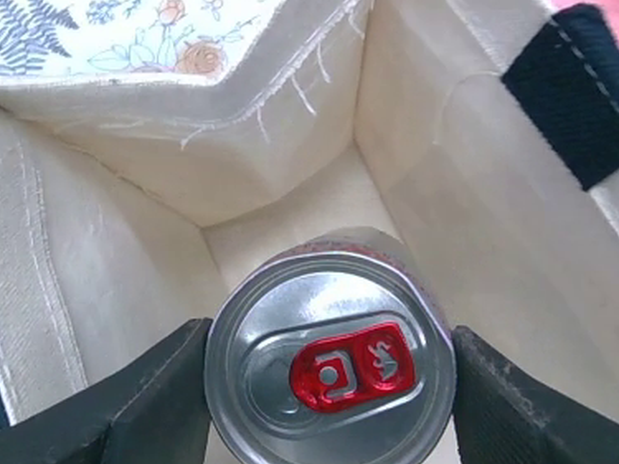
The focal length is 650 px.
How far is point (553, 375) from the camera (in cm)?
28.6
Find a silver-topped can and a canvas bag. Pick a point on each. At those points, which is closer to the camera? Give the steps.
Silver-topped can: at (330, 374), depth ≈ 13.0 cm
Canvas bag: at (121, 200), depth ≈ 22.1 cm
Compare the depths: 13.0 < 22.1
Answer: silver-topped can
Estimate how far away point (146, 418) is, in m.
0.095
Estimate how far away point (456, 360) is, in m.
0.133
